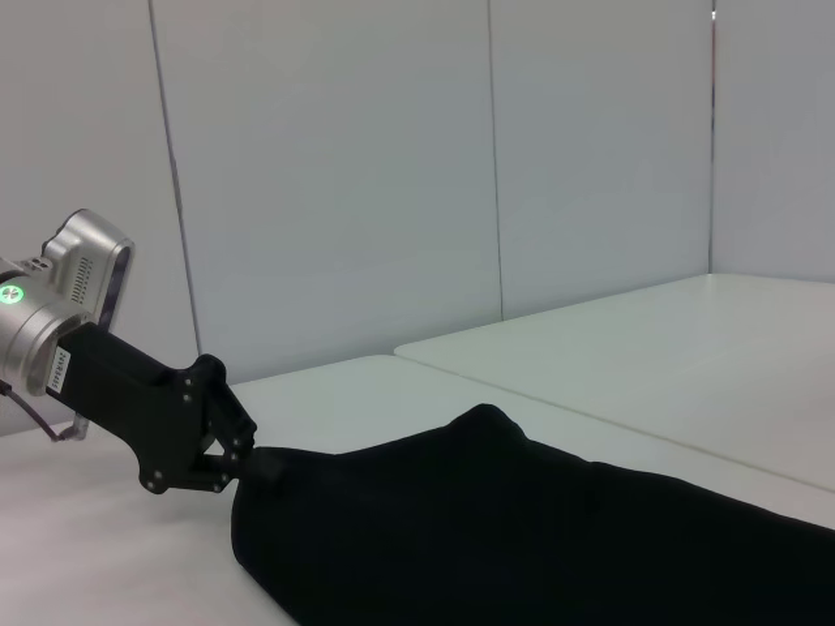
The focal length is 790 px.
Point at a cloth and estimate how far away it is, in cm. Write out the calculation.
Pixel: (465, 522)
Endpoints: (232, 515), (778, 515)
Size in pixels = 778 - 232 = 546 px
True size ≈ 30.7 cm
Distance from the camera = focal length · true size / size in pixels = 790 · 30.7 / 546 = 44.4 cm
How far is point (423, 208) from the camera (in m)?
0.920
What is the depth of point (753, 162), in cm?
111.7
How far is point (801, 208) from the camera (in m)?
1.073
